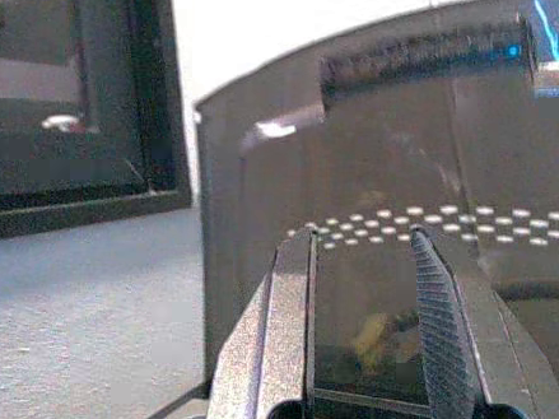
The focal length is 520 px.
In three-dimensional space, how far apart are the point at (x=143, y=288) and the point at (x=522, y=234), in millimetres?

478

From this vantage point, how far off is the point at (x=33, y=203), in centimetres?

58.9

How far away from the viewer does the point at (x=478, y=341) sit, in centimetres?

7.5

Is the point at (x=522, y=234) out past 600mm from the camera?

No.

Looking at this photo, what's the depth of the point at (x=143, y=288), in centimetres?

67.0

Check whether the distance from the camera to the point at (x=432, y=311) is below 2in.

No.

